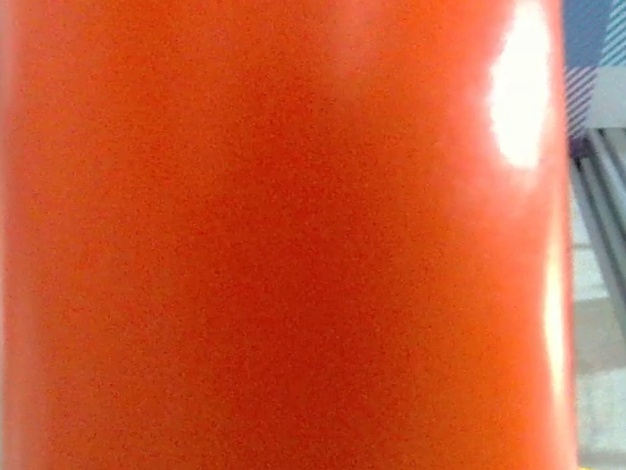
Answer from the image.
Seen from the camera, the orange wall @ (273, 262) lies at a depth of 48 mm.
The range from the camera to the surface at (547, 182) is 52 mm.
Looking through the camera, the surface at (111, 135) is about 48 mm away.
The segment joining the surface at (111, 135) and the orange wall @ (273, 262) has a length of 19 mm.
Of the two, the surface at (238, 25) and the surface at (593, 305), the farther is the surface at (593, 305).
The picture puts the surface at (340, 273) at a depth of 48 mm.
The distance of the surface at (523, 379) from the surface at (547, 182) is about 19 mm.
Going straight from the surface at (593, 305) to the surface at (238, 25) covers 437 mm.
